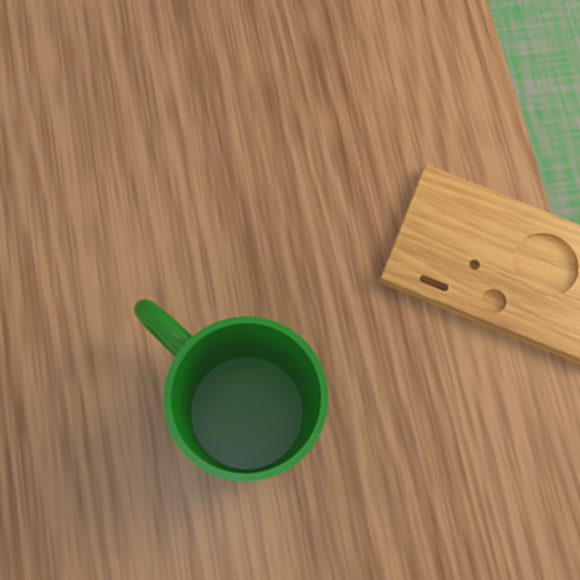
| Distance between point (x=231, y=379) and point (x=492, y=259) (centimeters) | 15.5 centimeters |
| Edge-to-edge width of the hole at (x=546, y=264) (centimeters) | 3.6 centimeters |
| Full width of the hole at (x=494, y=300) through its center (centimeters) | 1.3 centimeters |
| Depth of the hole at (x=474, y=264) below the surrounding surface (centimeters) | 0.5 centimeters |
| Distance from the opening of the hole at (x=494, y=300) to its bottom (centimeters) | 0.4 centimeters |
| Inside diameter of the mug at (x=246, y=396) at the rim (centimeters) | 6.4 centimeters |
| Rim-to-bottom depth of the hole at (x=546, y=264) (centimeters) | 0.4 centimeters |
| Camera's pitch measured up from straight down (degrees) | 15 degrees |
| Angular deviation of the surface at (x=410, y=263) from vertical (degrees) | 90 degrees |
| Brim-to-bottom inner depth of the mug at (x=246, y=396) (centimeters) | 6.6 centimeters |
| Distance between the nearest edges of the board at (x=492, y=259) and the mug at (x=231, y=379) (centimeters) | 6.8 centimeters |
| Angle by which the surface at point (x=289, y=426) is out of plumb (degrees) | 90 degrees |
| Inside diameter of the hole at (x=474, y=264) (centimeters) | 0.6 centimeters |
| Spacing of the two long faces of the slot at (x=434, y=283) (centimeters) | 0.4 centimeters |
